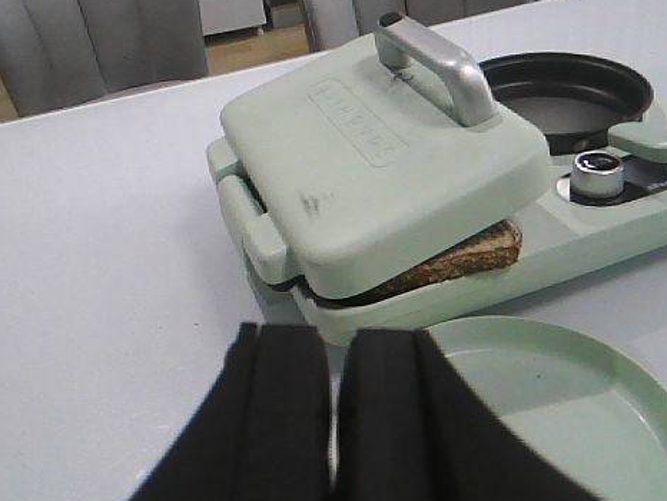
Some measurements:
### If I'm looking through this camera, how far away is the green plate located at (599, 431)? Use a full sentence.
The scene depth at the green plate located at (599, 431) is 15.1in.

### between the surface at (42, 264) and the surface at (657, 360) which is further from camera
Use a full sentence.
In this photo, of the surface at (42, 264) and the surface at (657, 360), the more distant one is the surface at (42, 264).

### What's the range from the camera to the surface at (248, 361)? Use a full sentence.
In this image, the depth of the surface at (248, 361) is roughly 4.0in.

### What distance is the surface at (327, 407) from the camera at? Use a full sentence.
Measured from the camera, the surface at (327, 407) is 3.8in away.

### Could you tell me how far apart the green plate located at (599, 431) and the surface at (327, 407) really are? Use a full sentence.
Measured point to point, the green plate located at (599, 431) and the surface at (327, 407) are 13.0in apart.

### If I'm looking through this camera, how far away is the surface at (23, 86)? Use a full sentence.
The z-distance from the camera to the surface at (23, 86) is 60.5in.

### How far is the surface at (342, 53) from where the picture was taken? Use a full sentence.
The surface at (342, 53) appears at a camera distance of 22.3in.

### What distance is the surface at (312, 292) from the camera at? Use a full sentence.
By my estimate, the surface at (312, 292) is 16.6in from the camera.

